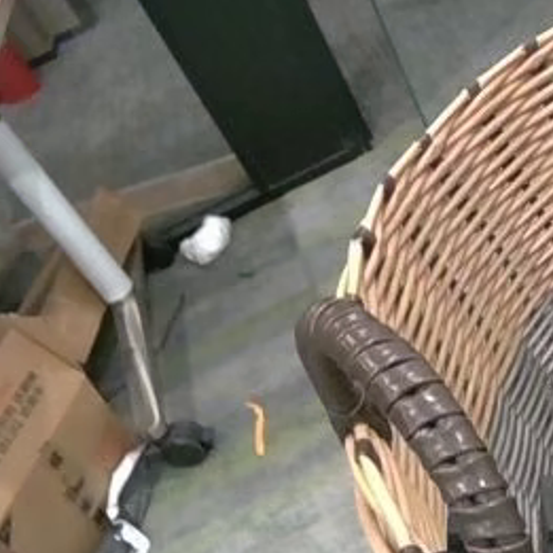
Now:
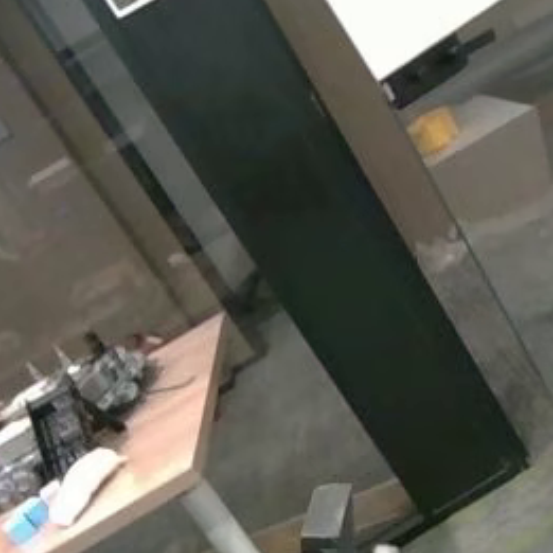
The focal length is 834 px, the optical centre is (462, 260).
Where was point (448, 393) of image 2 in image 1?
[290, 63]
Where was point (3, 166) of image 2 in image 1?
out of view
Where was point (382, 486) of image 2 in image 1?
[217, 161]
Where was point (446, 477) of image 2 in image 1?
[283, 152]
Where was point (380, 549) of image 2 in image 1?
[211, 220]
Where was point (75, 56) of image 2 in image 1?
out of view
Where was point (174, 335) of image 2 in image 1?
out of view
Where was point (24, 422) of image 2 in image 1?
out of view
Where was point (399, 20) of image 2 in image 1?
out of view
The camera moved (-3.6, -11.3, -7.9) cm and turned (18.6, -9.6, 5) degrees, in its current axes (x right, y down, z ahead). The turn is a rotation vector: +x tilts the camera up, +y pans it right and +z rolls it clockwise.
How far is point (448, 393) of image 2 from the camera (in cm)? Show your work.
In image 1: (290, 63)
Lens distortion: small
With the camera's turn undone = (290, 63) rotated by (-18.6, 9.6, -5) degrees = (431, 348)
Disparity in y = 348 − 393 = -45 px
Pixels from centre = 348 − 260 = 88 px
Depth = (focal length × move down − pixels from centre × move ahead) ÷ disparity = (834 × (-11.3) − 88 × (-7.9)) ÷ (-45) = (-9424.2 − (-695.2)) ÷ (-45) = -8729 ÷ (-45) = 194.0 cm
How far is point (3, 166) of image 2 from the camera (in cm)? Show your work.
In image 1: out of view, so can't triangulate
Estimated depth ≈ 168.6 cm
